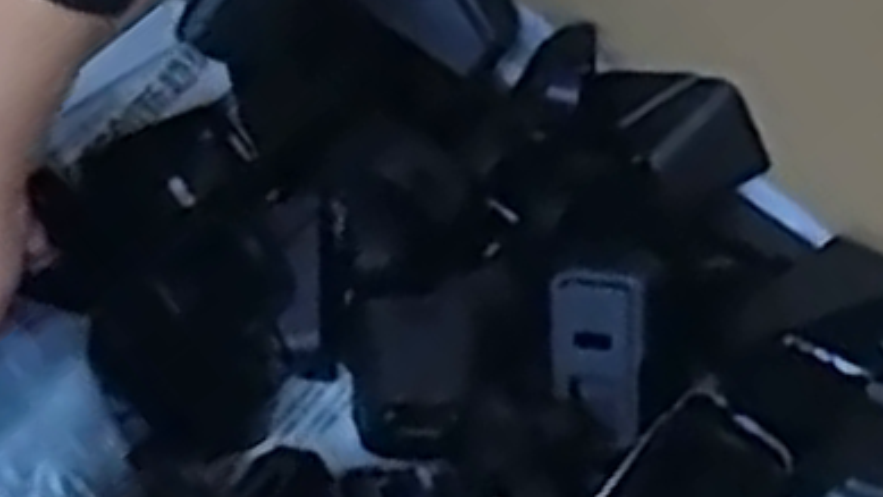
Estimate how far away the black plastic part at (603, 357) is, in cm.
55.5
